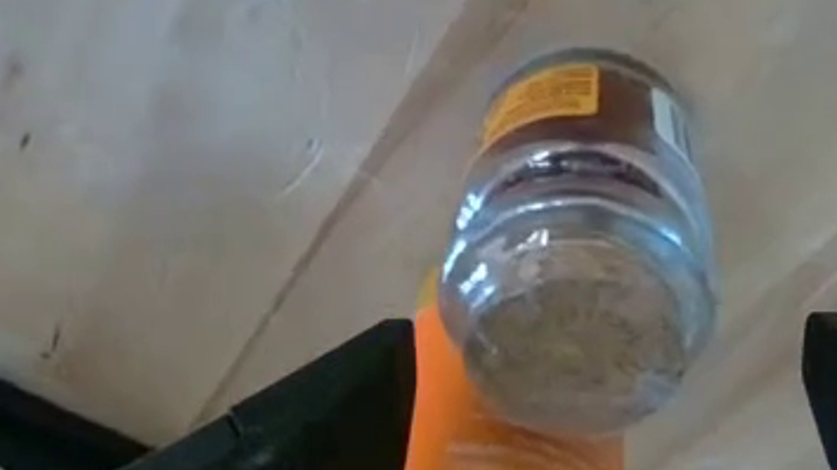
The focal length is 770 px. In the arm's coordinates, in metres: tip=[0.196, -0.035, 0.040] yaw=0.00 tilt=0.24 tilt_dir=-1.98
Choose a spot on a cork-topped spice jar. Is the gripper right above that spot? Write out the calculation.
Cork-topped spice jar: pixel (580, 256)
Where the gripper would land: (605, 345)
Error right in the picture ≈ -0.004 m
Error up in the picture ≈ 0.015 m
Picture right, in the arm's axes = (cos(yaw), sin(yaw)) = (cos(0.00), sin(0.00)) = (1.000, 0.000)
Picture up, in the arm's axes = (-sin(yaw), cos(yaw)) = (0.000, 1.000)
Move = error right * picture right + error up * picture up = -0.004 * (1.000, 0.000) + 0.015 * (0.000, 1.000) = (-0.004, 0.015) m
New position = tip + move = (0.196, -0.035) + (-0.004, 0.015) = (0.192, -0.020) m
Distance to move = sqrt((-0.004)^2 + 0.015^2) = 0.016 m
Lined up (within 0.02 m)? 0.016 < 0.02, so yes
